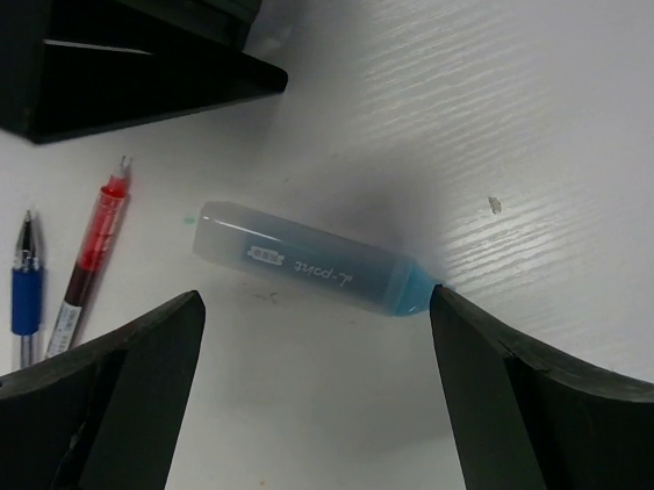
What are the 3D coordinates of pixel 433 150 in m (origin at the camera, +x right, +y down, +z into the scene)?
(0.038, -0.034, 0.163)

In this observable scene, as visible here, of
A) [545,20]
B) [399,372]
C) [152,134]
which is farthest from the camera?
[399,372]

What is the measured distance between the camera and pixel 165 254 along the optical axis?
183 mm

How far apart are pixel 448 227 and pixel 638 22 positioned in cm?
8.9

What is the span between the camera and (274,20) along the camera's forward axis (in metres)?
0.151

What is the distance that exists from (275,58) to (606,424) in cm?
14.2

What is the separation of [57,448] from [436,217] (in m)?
0.136

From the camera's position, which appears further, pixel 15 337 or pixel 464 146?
pixel 15 337

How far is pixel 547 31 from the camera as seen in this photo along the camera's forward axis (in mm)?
147

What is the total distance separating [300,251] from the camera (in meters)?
0.171

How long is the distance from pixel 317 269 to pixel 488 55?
3.72 inches

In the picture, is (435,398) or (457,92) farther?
(435,398)

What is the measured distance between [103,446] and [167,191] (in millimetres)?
107

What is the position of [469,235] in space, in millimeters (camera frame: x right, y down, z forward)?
(54, -4, 173)

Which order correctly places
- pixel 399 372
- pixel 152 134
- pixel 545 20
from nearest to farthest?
pixel 545 20 → pixel 152 134 → pixel 399 372

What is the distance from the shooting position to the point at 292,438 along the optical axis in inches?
8.36

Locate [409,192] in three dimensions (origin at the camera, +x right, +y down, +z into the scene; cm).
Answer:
(3.0, -1.9, 16.9)

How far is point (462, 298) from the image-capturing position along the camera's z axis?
0.431 feet

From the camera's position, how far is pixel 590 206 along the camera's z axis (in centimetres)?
16.6

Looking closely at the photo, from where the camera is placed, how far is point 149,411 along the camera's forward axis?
0.106 m

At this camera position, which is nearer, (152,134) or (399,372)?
(152,134)

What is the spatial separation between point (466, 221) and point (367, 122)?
5.2cm

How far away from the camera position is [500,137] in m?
0.160
